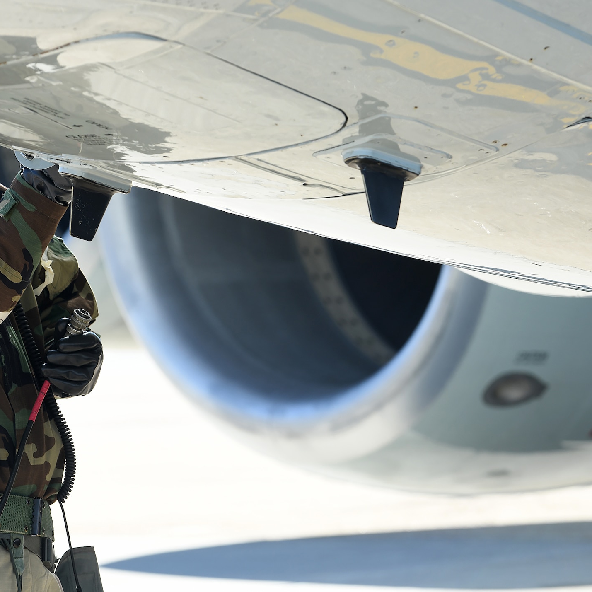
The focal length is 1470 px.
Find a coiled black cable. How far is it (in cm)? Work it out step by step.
Pixel: (48, 403)
Edges: (18, 303), (70, 492)
Span in the image = √((70 - 18)² + (492 - 303)²) = 196 px
Actual span ≈ 28.0 cm
Depth = focal length · actual span / span in the image = 1470 · 28.0 / 196 = 210.0 cm
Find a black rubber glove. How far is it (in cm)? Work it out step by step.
Pixel: (73, 361)
Edges: (68, 396), (70, 321)
Span in the image = √((70 - 68)² + (396 - 321)²) = 75 px
Actual span ≈ 10.6 cm
Depth = focal length · actual span / span in the image = 1470 · 10.6 / 75 = 207.8 cm
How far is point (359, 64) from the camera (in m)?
1.43
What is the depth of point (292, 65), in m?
1.43
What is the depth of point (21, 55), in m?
1.42
